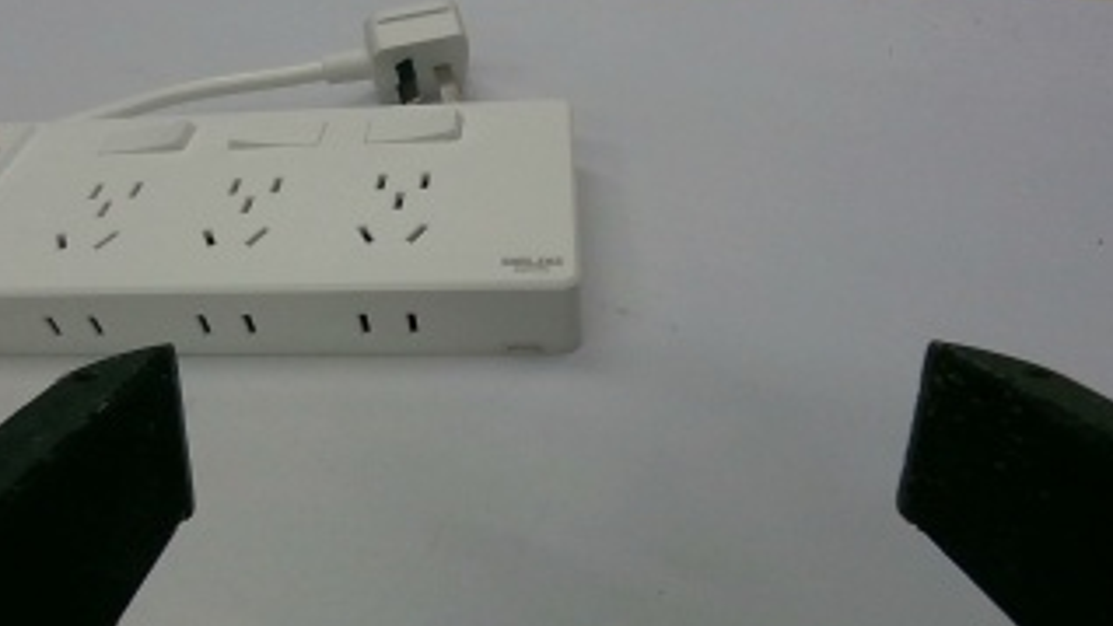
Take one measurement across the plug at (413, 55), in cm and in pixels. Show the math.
Actual size ≈ 3.4 cm
Opposite edges: (374, 64), (466, 45)
Size in pixels = sqrt((466 - 374)^2 + (64 - 45)^2) = 94 px
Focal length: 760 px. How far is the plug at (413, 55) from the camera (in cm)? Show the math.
Depth = focal length * actual size / size in pixels = 760 * 3.4 / 94 = 27.5 cm
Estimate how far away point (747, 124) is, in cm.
26.6
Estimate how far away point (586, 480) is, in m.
0.173
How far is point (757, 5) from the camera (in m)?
0.327
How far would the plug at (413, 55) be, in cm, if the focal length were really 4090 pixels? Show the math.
Depth = focal length * actual size / size in pixels = 4090 * 3.4 / 94 = 147.9 cm
